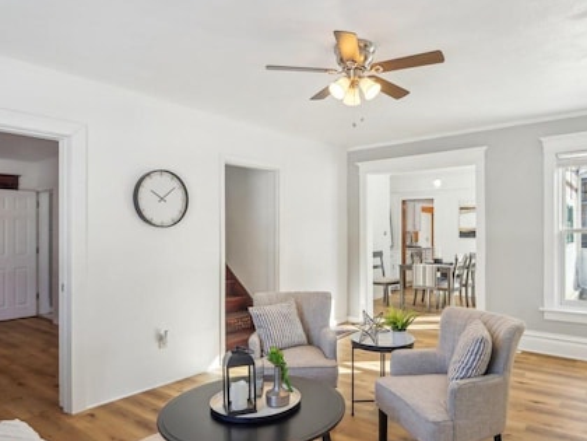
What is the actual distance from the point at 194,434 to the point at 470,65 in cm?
294

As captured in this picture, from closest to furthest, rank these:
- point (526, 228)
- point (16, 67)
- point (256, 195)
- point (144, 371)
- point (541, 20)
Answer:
1. point (541, 20)
2. point (16, 67)
3. point (144, 371)
4. point (526, 228)
5. point (256, 195)

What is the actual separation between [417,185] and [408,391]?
323 inches

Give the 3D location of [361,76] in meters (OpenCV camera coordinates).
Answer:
(0.41, -0.87, 2.73)

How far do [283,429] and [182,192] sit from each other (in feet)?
8.98

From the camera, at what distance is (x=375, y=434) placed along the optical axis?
2996 millimetres

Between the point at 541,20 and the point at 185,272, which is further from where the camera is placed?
the point at 185,272

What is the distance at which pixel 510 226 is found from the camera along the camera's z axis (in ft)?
16.2

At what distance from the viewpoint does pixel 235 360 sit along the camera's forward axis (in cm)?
223

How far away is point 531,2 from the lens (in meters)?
2.33

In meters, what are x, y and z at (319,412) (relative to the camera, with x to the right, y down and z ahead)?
(0.13, 0.96, 2.26)

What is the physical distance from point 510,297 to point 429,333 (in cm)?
126

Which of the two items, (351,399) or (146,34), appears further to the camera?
(351,399)

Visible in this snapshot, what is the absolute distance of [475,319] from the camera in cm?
276

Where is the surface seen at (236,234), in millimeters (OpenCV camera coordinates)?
(-746, 189, 6143)

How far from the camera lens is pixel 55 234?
7.21m

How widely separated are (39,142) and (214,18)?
4.36m

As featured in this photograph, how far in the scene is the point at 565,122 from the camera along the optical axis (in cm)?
458

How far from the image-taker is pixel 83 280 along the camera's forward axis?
11.9ft

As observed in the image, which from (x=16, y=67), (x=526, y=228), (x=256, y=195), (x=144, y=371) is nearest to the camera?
(x=16, y=67)

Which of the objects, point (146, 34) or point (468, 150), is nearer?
point (146, 34)

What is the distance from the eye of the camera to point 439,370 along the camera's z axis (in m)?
2.89

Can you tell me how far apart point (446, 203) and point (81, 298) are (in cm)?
824
